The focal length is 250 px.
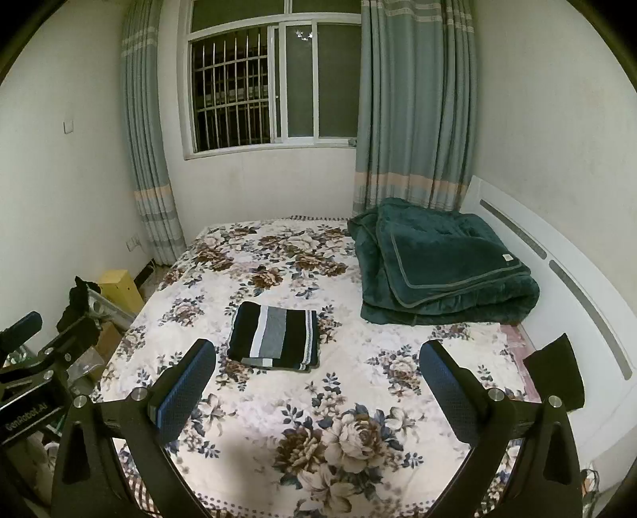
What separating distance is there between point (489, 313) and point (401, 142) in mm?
1183

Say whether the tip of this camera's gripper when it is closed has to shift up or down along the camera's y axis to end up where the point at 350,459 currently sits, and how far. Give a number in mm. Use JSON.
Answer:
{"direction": "down", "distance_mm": 468}

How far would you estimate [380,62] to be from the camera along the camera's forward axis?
107.1cm

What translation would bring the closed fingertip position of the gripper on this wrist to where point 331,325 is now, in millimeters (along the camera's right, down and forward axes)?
(57, 180, 773)

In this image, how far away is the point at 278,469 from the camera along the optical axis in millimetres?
469

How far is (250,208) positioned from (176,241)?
75.4 centimetres

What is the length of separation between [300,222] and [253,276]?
22.85 inches

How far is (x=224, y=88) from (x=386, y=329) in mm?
2028

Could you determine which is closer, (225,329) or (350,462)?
(350,462)

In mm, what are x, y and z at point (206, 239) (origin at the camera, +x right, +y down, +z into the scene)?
(-697, -185, 1451)

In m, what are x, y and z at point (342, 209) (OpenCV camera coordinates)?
(0.204, -0.438, 1.782)

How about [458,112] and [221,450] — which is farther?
[458,112]

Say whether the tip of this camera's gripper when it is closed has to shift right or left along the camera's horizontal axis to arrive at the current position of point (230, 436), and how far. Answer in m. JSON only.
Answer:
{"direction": "left", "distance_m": 0.241}

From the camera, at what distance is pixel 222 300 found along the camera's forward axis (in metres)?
1.01

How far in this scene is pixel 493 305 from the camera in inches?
31.55

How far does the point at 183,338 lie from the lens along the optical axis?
82.9cm

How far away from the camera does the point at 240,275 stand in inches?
45.40

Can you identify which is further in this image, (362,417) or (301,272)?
(301,272)

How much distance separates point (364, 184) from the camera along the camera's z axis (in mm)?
1565

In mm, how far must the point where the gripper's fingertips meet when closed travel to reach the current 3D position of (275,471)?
600

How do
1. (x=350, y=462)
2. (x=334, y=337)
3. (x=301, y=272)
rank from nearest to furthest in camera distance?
(x=350, y=462) → (x=334, y=337) → (x=301, y=272)

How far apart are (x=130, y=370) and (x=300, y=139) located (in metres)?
1.73

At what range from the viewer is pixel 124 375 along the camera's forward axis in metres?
0.66

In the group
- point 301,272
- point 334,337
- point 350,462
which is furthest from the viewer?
point 301,272

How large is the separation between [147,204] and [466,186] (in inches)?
99.95

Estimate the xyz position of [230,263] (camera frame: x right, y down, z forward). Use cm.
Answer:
(-45.0, -2.6, 123.6)

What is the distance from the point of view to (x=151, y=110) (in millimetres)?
1238
